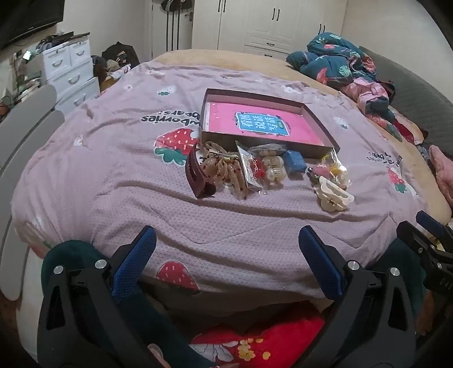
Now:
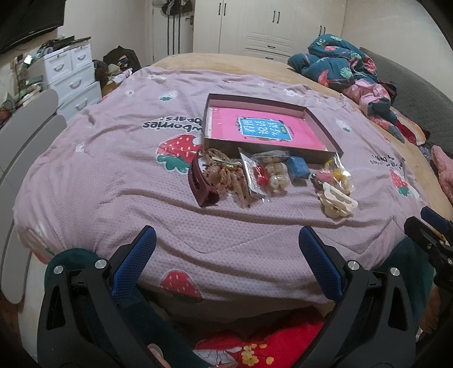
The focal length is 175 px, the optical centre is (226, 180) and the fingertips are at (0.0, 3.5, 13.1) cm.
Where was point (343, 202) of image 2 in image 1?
[339, 196]
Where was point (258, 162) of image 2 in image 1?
[255, 154]
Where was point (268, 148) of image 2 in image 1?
[265, 141]
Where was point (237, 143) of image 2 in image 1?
[234, 137]
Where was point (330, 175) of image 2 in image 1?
[327, 169]
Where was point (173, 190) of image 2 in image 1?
[170, 182]
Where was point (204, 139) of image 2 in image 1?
[202, 133]
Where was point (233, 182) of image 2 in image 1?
[229, 174]
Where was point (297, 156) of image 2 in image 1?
[294, 150]
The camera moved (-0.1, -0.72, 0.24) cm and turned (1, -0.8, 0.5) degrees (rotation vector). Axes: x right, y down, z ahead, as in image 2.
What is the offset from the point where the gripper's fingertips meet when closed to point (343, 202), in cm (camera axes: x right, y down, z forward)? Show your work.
Match in image 1: (339, 196)
Lens distortion: too large to triangulate
Depth by eye ≈ 24.0 cm
Right of the camera ≈ 19.4 cm
Down from the camera ≈ 3.6 cm
From the fingertips = (right, down, depth) − fingertips = (19.4, 3.6, 24.0) − (0.0, 3.5, 13.1) = (19.4, 0.1, 10.9) cm
Would closing now pinch that exact spot? no
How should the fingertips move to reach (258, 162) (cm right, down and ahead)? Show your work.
Match in image 1: (255, 154)
Lens distortion: small
Corrected for the turn = (255, 154) rotated by (-1, 0.8, -0.5) degrees = (257, 157)
Shift in y = 157 − 162 = -5 px, too small to triangulate
Depth by eye ≈ 27.6 cm
Right of the camera ≈ 5.3 cm
Down from the camera ≈ -3.0 cm
From the fingertips = (right, down, depth) − fingertips = (5.3, -3.0, 27.6) − (0.0, 3.5, 13.1) = (5.3, -6.5, 14.5) cm
Would closing now pinch that exact spot? no
